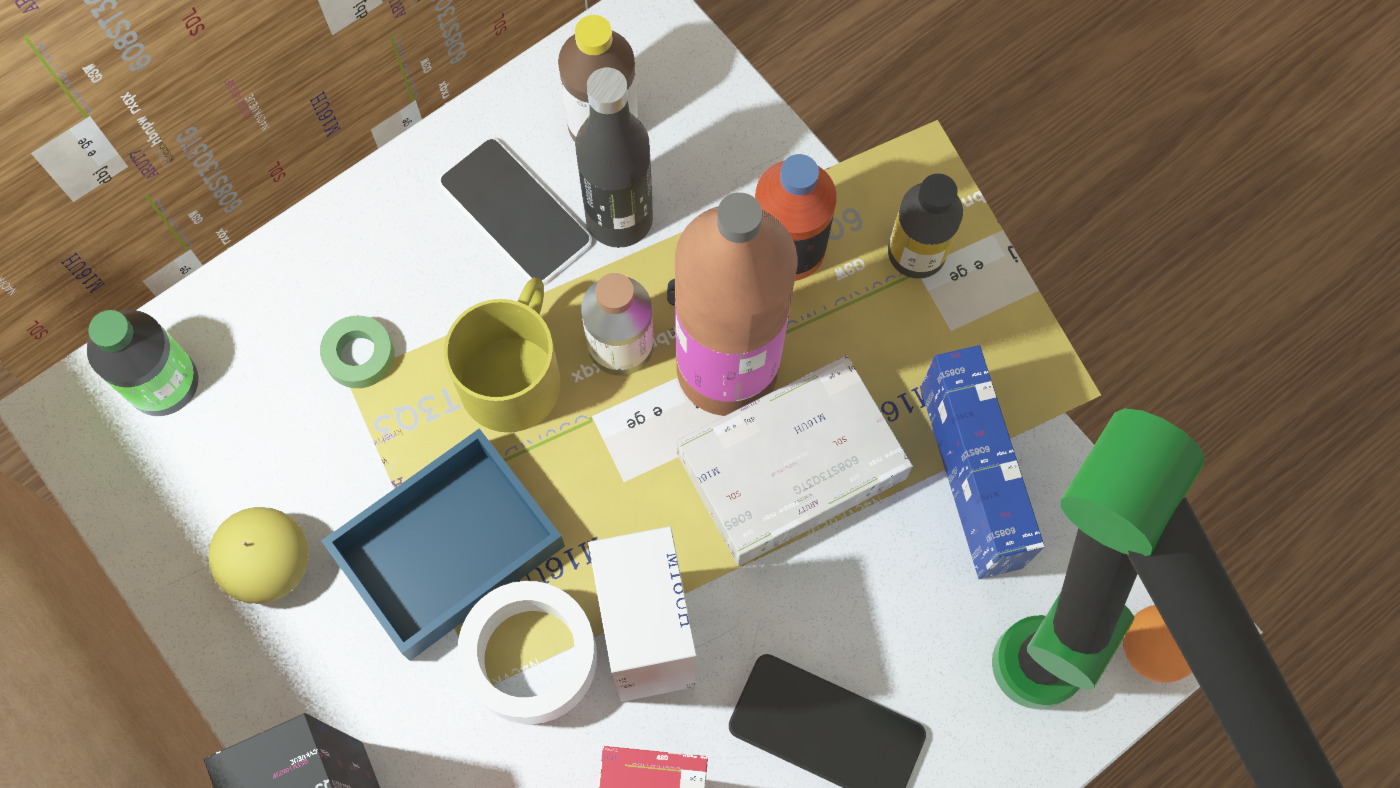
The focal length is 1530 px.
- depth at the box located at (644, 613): 4 ft
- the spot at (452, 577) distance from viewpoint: 4 ft
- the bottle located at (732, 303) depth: 4 ft
